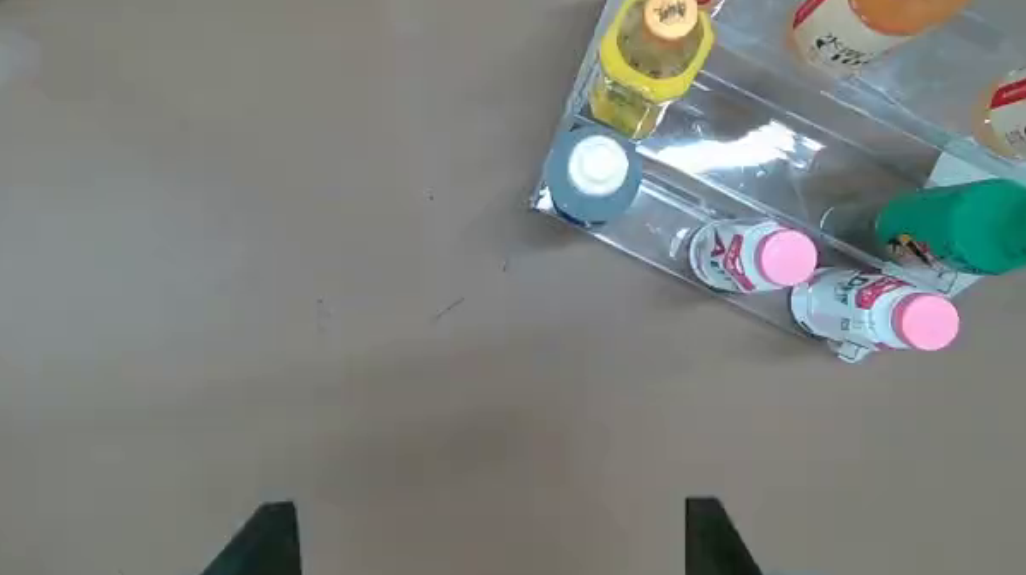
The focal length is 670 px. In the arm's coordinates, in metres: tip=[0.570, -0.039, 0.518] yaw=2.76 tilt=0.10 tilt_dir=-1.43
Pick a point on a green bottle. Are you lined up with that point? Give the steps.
Green bottle: at (990, 226)
Going straight down, the gripper lands at: (555, 312)
Error right in the image ≈ 0.284 m
Error up in the image ≈ 0.075 m
Image right, in the arm's axes = (cos(yaw), sin(yaw)) = (cos(2.76), sin(2.76)) = (-0.928, 0.372)
Image up, in the arm's axes = (-sin(yaw), cos(yaw)) = (-0.372, -0.928)
Move = error right × image right + error up × image up = 0.284 × (-0.928, 0.372) + 0.075 × (-0.372, -0.928) = (-0.291, 0.036) m
New position = tip + move = (0.570, -0.039) + (-0.291, 0.036) = (0.279, -0.003) m
Distance to move = √((-0.291)² + 0.036²) = 0.293 m
Lined up (within 0.02 m)? 0.293 ≥ 0.02, so no
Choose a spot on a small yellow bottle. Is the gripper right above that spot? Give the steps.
Small yellow bottle: at (656, 45)
Going straight down, the gripper lands at: (555, 312)
Error right in the image ≈ 0.064 m
Error up in the image ≈ 0.171 m
Image right, in the arm's axes = (cos(yaw), sin(yaw)) = (cos(2.76), sin(2.76)) = (-0.928, 0.372)
Image up, in the arm's axes = (-sin(yaw), cos(yaw)) = (-0.372, -0.928)
Move = error right × image right + error up × image up = 0.064 × (-0.928, 0.372) + 0.171 × (-0.372, -0.928) = (-0.123, -0.135) m
New position = tip + move = (0.570, -0.039) + (-0.123, -0.135) = (0.447, -0.174) m
Distance to move = √((-0.123)² + (-0.135)²) = 0.183 m
Lined up (within 0.02 m)? 0.183 ≥ 0.02, so no
